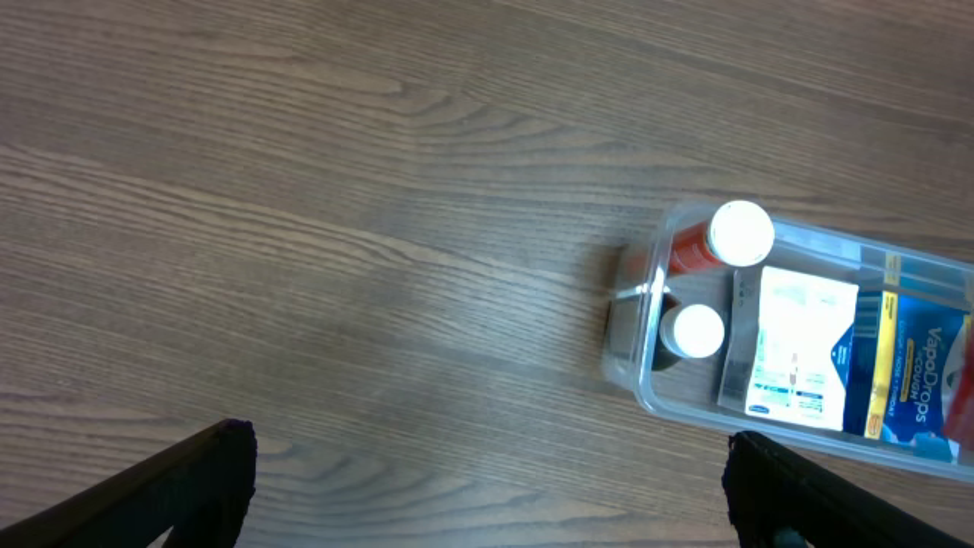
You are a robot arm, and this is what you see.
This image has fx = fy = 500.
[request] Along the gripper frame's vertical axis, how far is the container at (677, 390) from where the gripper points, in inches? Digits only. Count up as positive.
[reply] -7.0
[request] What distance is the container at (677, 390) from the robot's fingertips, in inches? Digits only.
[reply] 13.0
